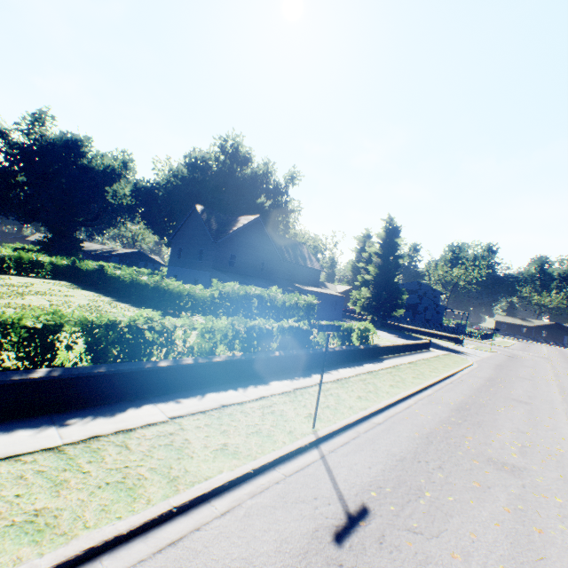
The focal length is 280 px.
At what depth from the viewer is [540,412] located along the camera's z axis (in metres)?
11.2

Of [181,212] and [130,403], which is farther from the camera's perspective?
[181,212]

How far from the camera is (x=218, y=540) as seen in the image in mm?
3439

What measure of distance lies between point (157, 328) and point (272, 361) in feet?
13.7

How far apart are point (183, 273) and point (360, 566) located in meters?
34.3

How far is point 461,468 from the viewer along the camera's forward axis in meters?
6.04

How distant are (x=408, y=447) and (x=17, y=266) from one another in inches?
1448

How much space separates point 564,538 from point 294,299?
10.6 metres

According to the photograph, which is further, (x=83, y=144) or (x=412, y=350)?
(x=83, y=144)

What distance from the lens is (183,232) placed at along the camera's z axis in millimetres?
36062

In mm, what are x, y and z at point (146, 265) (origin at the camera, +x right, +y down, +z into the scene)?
(-29089, -3860, 60250)

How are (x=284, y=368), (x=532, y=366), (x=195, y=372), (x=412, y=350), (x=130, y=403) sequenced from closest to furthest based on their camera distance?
(x=130, y=403) → (x=195, y=372) → (x=284, y=368) → (x=412, y=350) → (x=532, y=366)

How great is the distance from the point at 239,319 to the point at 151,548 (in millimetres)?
6812

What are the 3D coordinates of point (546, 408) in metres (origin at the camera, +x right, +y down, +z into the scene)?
(10.99, 5.22, 11.90)

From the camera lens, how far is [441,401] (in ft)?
34.4

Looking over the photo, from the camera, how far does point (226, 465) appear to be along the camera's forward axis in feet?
15.3

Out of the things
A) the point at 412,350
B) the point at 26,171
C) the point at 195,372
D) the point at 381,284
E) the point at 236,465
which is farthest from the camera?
the point at 26,171

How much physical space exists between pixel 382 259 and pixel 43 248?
64.9 metres

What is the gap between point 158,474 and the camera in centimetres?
421

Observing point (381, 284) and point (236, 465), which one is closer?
point (236, 465)

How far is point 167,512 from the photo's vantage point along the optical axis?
142 inches

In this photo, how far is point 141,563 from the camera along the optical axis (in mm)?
3035

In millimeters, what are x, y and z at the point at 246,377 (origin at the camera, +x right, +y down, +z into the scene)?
(-1205, 2990, 9070)
